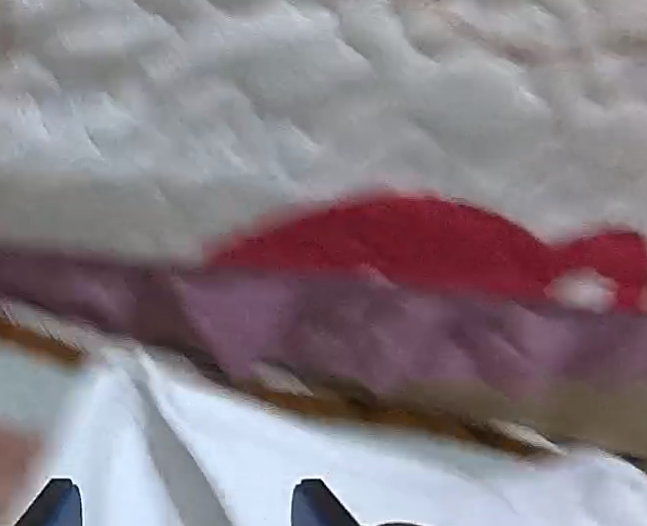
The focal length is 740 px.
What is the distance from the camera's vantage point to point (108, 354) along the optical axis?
0.250 m

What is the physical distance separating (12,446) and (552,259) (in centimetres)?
21.7

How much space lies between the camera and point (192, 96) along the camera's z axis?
240 mm

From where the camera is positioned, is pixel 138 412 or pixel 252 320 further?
pixel 252 320

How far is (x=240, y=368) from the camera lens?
0.276 m

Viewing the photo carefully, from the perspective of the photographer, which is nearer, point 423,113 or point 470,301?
point 423,113

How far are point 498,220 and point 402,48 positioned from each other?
3.13 inches

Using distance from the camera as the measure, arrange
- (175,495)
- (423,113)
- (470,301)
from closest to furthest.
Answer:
(175,495) < (423,113) < (470,301)

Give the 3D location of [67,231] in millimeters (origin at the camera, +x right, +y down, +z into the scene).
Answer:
(-93, -13, 262)

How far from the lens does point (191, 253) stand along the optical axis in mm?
275

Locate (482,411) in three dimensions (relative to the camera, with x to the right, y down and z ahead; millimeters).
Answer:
(75, 67, 336)

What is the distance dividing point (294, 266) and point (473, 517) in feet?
0.385

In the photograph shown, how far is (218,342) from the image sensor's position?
279mm

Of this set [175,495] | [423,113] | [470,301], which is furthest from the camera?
[470,301]

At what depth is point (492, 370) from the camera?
1.085ft

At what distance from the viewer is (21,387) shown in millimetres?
221

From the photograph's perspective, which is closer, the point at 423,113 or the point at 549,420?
the point at 423,113

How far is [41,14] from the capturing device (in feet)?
0.710

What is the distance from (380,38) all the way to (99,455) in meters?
0.162

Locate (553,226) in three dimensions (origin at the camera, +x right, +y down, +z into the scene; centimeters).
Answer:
(9.3, -1.6, 28.9)

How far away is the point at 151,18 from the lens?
0.736 ft

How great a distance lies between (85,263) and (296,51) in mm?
112
